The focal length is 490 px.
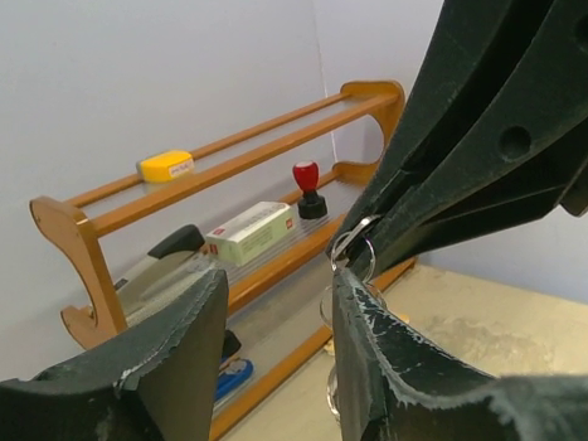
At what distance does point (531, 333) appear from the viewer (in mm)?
624

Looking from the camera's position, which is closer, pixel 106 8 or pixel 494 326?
pixel 106 8

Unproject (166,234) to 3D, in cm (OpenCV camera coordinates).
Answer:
(-16.9, 1.9, 65.8)

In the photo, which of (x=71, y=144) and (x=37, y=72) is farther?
(x=71, y=144)

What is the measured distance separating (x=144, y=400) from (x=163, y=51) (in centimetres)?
64.0

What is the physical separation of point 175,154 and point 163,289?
153 mm

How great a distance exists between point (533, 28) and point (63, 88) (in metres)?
0.562

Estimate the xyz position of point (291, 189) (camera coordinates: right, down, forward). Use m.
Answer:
(-0.004, -0.052, 0.813)

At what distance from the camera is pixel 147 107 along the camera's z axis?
25.13 inches

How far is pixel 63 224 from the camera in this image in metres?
0.417

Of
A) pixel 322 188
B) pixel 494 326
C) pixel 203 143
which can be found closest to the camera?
pixel 494 326

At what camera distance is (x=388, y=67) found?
76.1cm

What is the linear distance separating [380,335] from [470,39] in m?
0.078

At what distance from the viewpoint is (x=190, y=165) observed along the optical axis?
19.71 inches

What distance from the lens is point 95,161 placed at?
602 mm

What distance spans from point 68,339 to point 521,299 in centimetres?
60.7

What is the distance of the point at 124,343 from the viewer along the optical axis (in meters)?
0.091

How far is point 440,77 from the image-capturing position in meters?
0.133

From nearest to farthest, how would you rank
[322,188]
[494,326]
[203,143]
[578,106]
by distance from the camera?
[578,106]
[494,326]
[203,143]
[322,188]

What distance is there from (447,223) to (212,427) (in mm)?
459

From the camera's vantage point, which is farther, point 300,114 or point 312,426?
point 300,114

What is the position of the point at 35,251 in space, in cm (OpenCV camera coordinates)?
(-29.8, 3.5, 57.1)

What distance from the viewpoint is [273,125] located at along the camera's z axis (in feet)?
2.104
